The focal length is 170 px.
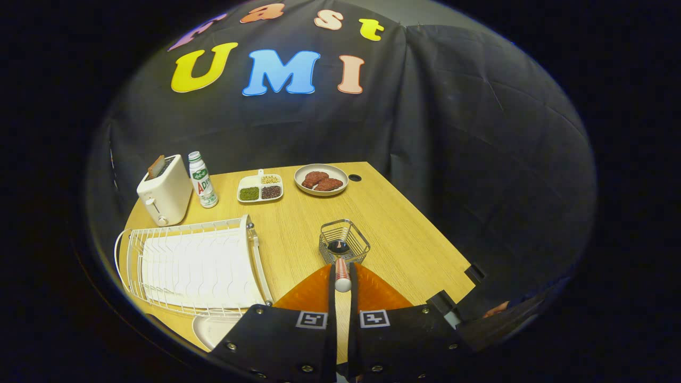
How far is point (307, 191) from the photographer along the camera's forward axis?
0.576 m

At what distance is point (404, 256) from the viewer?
40.7cm

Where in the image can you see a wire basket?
(345, 240)

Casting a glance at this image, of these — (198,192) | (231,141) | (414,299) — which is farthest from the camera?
(231,141)

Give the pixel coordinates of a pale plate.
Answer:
(210, 330)

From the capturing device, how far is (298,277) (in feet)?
1.058

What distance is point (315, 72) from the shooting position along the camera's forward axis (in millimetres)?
619

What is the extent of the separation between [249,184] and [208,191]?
6.58 inches

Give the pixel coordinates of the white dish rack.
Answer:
(191, 266)

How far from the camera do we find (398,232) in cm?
48.2

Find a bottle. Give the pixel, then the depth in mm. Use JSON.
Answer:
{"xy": [202, 179], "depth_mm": 356}

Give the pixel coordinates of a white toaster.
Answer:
[164,197]

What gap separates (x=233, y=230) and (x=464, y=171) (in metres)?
0.978

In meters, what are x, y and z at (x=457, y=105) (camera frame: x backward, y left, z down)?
(-0.608, -0.563, -0.532)

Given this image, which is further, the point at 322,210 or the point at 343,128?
the point at 343,128

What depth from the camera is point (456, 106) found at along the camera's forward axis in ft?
2.015

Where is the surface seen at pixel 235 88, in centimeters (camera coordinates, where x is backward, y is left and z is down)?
(-49.3, 47.9, -55.8)

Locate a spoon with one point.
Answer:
(341, 272)

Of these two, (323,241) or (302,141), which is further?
(302,141)

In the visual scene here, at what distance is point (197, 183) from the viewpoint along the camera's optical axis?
351mm

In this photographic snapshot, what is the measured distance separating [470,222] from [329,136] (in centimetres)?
92.7

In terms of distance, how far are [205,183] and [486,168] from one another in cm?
108.3

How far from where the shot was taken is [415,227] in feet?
1.672
